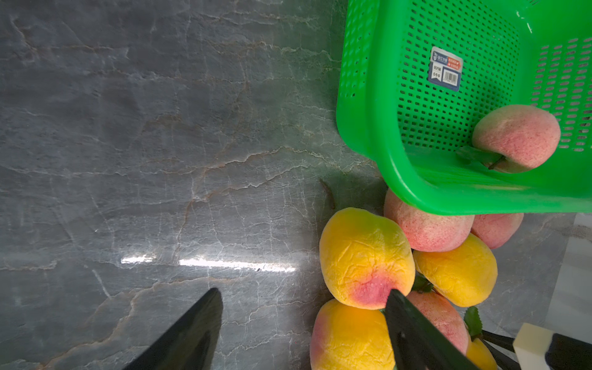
In image terms, is the basket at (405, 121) left of the end effector?
[1] No
[2] Yes
[1] No
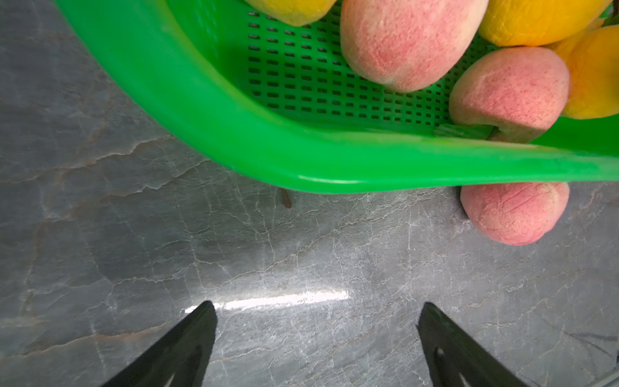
In image terms, is the pink peach at (514, 211) left of the end effector?
[1] No
[2] Yes
[1] No
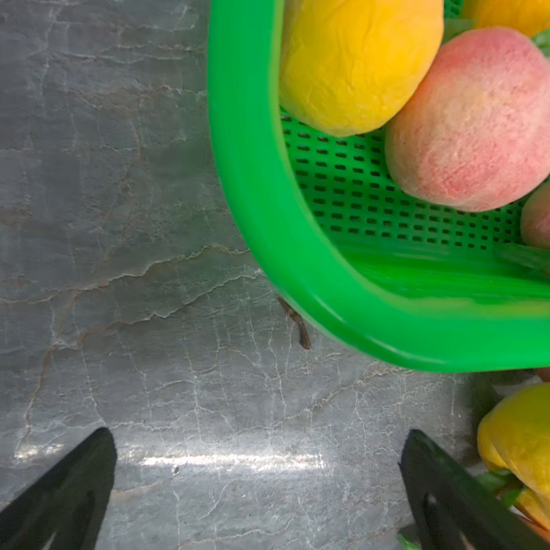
In image terms, is the basket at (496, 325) left of the end effector?
[1] Yes
[2] No
[2] No
